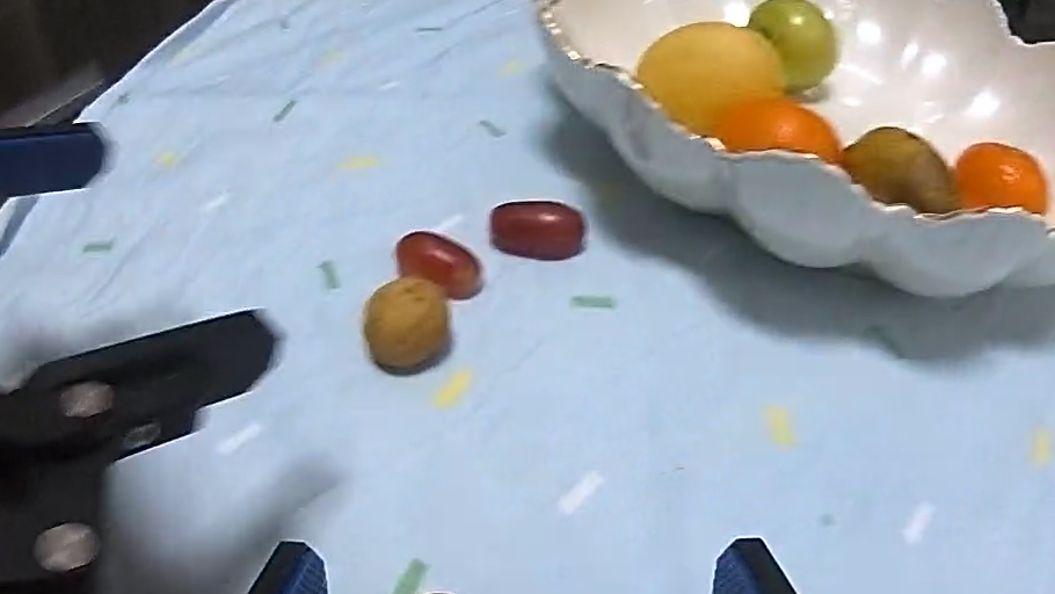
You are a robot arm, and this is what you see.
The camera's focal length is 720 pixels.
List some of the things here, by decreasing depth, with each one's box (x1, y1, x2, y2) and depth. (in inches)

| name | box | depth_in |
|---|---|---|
| red grape tomato | [490, 201, 587, 260] | 9.4 |
| orange fruit | [954, 142, 1049, 216] | 9.1 |
| red grape tomato | [396, 231, 482, 299] | 9.0 |
| orange fruit | [713, 97, 842, 164] | 8.5 |
| brown longan fruit | [363, 277, 451, 372] | 7.8 |
| brown kiwi fruit | [842, 126, 962, 213] | 7.3 |

